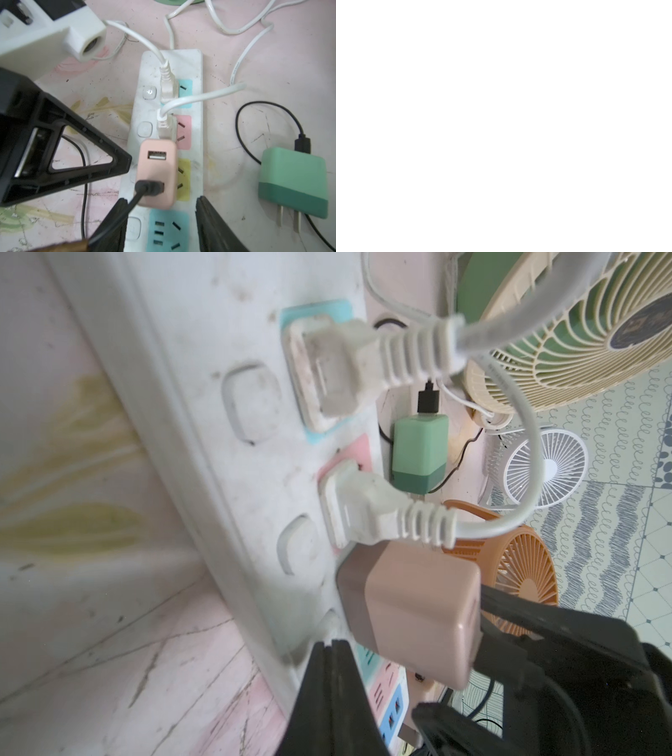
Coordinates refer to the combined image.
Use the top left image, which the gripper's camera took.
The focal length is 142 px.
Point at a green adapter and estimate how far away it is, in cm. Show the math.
Location: (292, 183)
Edge pixels: (290, 207), (302, 152)
Span in pixels = √((302 - 290)² + (207 - 152)²) = 56 px
Real span ≈ 4.5 cm
Depth = focal length × real span / span in pixels = 142 × 4.5 / 56 = 11.4 cm
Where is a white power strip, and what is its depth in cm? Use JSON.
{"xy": [198, 131], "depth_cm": 14.1}
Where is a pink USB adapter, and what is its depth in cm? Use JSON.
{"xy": [157, 173], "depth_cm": 9.0}
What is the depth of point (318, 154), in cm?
14.7
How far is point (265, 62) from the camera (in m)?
0.19
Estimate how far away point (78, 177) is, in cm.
10.6
